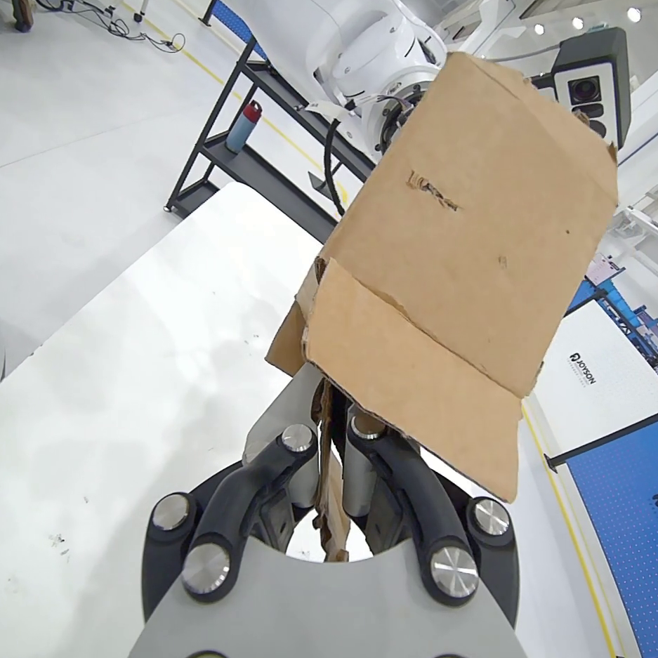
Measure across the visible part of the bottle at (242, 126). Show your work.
Physical span ≈ 21.9 cm
Edges: (229, 150), (257, 102)
Span in the image = √((257 - 229)² + (150 - 102)²) = 56 px
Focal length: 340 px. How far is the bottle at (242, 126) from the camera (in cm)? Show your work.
Distance = focal length · physical span / span in the image = 340 · 21.9 / 56 = 133.0 cm
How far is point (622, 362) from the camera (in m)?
2.749
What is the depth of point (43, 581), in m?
0.194
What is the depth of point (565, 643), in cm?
155.3
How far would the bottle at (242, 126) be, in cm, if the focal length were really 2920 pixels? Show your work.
Distance = focal length · physical span / span in the image = 2920 · 21.9 / 56 = 1141.9 cm
